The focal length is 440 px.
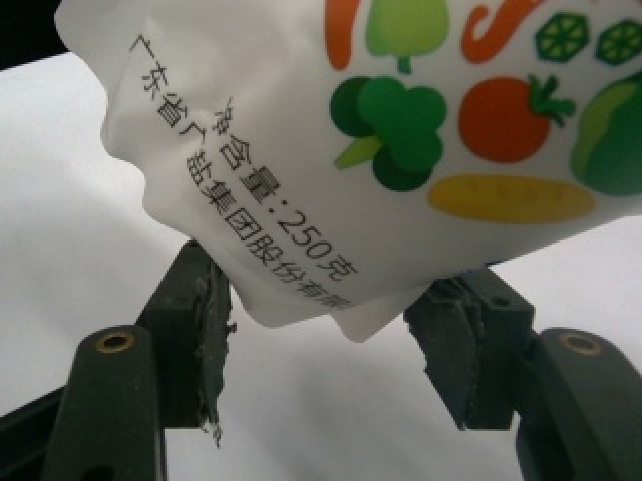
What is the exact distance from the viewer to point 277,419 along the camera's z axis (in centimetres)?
13.0

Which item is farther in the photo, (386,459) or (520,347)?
(386,459)

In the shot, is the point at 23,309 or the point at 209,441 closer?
the point at 209,441

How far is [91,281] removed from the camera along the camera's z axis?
164 mm

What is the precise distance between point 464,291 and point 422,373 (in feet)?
0.23

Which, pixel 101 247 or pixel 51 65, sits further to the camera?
pixel 51 65

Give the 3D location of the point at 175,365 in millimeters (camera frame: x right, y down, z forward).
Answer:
(-25, 21, 72)

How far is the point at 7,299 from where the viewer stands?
155mm

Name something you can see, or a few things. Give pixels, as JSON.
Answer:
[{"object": "white pouch", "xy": [420, 151]}]

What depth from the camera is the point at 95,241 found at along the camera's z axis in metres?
0.18

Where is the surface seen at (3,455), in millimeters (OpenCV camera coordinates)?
(-44, 30, 56)

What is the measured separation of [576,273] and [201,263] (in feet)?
0.51

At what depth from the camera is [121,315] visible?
153 mm

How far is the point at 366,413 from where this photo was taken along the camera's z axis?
0.437ft

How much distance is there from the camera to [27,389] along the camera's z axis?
13.1 centimetres

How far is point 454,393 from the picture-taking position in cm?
8.3

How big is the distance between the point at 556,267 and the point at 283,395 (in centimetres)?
11.9
